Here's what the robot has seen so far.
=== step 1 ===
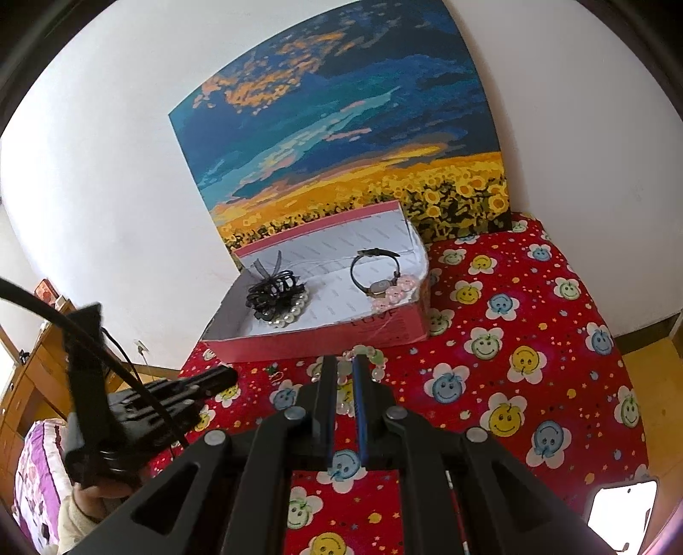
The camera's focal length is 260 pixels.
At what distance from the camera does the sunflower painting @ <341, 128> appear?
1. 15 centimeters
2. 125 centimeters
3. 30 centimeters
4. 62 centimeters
3
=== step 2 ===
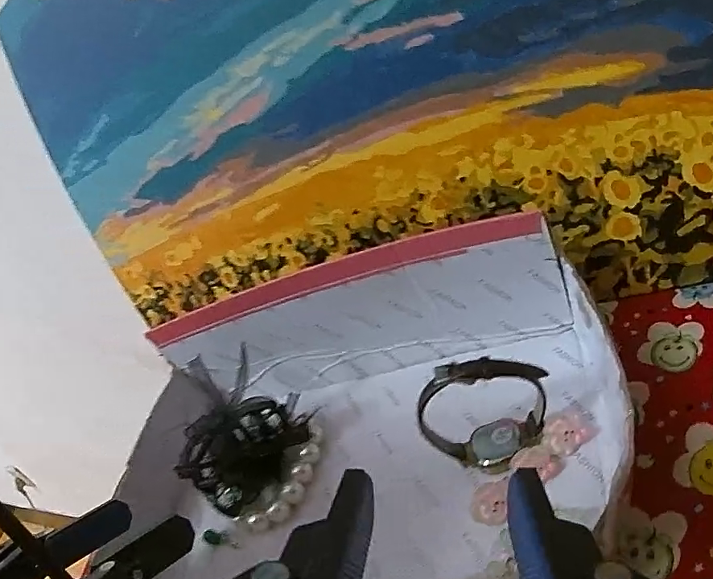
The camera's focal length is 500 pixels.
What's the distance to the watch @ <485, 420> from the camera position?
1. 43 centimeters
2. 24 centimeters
2
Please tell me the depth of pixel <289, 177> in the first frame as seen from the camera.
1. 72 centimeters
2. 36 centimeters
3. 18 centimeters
2
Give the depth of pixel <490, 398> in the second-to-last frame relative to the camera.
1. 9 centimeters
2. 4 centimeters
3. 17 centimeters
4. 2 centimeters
3
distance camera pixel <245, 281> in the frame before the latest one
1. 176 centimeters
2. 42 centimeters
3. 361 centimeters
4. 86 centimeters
2
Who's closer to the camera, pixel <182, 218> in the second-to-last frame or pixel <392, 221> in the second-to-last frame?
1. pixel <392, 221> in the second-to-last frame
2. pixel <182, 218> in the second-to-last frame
1
